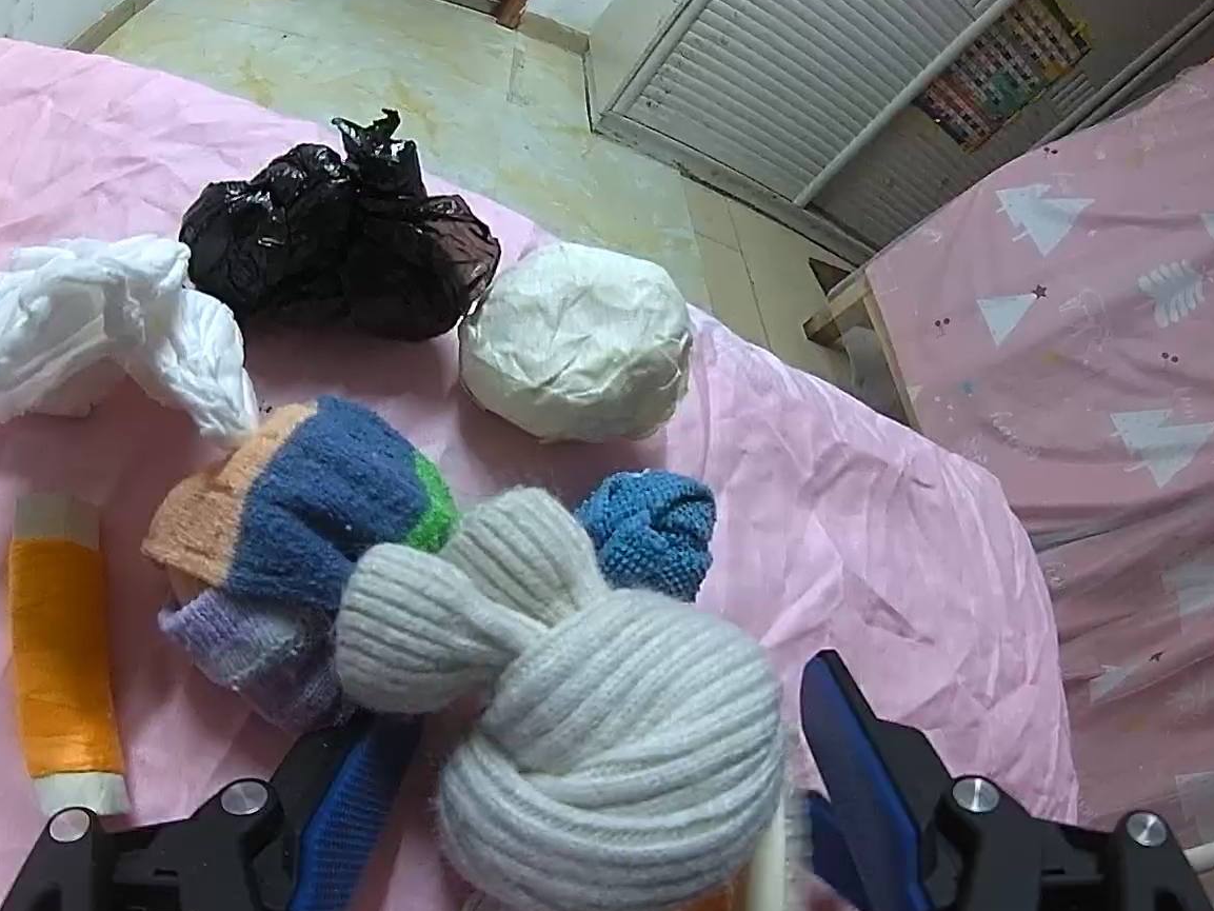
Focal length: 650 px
- Which side edge, left or right, would the orange tube leave the frame through if it took the shortest horizontal path out?
= left
- Relative to the orange tube, is steering to the right a move toward or away from it?
= away from
- Which is safer from a crop that removes the top part of the photo, the blue knit ball @ column 652, row 531 or the white paper ball @ column 578, row 357?
= the blue knit ball
- Measuring distance in pixels from the image's bottom edge, which of the knotted white knit sock @ column 615, row 736 or the white paper ball @ column 578, row 357 is farther?
= the white paper ball
- If the camera's far clipping plane were pulled steadily inward, which of the orange tube or the white paper ball @ column 578, row 357 would get clipped first?
= the white paper ball
